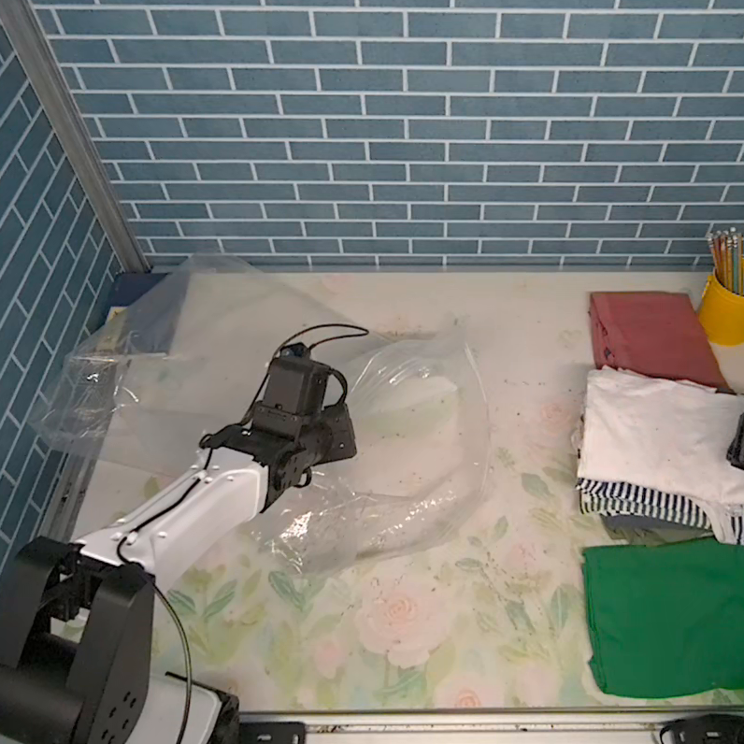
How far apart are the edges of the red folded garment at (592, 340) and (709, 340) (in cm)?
20.4
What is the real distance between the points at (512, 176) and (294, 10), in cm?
40.6
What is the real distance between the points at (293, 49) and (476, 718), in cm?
87.9
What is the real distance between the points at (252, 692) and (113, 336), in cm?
61.1
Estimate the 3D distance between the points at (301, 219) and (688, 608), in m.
0.836
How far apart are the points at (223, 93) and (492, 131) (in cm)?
39.8
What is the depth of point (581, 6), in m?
0.903
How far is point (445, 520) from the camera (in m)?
0.924
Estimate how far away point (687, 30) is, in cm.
93.1
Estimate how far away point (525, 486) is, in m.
0.966
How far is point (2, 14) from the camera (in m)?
0.879
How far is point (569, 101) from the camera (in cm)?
101.1
